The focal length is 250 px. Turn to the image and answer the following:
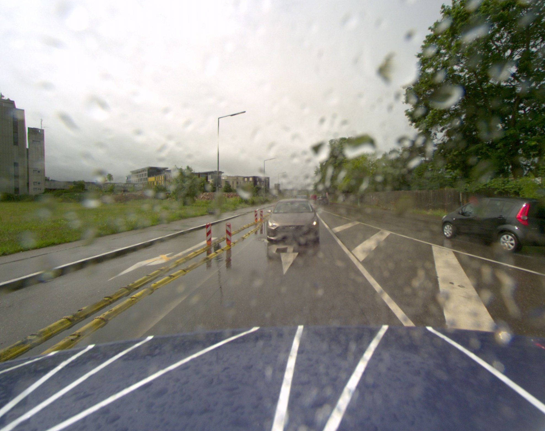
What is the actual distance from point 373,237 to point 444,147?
74.7 ft

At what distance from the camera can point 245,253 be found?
7.79 meters

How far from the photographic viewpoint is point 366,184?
35.9 meters

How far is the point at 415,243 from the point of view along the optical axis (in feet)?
27.2

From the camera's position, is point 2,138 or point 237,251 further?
point 2,138

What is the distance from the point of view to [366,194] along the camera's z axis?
114ft

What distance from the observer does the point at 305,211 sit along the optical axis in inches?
390

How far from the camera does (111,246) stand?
9010 millimetres

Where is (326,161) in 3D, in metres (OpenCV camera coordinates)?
(12.84, -12.42, 56.12)

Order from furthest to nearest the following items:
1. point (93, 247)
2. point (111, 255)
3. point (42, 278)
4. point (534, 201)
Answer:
point (534, 201)
point (93, 247)
point (111, 255)
point (42, 278)

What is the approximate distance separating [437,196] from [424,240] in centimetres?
1188

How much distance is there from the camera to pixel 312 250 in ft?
25.1

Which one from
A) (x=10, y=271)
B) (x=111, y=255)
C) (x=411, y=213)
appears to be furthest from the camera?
(x=411, y=213)

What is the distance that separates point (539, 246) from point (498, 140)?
67.2 ft

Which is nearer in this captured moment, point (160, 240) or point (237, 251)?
point (237, 251)

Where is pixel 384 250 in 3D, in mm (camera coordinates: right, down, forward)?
(3428, 1054, 7301)

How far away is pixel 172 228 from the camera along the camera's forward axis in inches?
536

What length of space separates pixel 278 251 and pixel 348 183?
30347 millimetres

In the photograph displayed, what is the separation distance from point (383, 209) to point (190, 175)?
23.7 m

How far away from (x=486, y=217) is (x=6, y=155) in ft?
316

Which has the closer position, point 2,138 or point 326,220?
point 326,220

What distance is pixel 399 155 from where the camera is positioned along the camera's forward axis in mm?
73296

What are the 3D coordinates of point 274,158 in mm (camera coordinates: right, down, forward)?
(865, -10979, 47987)
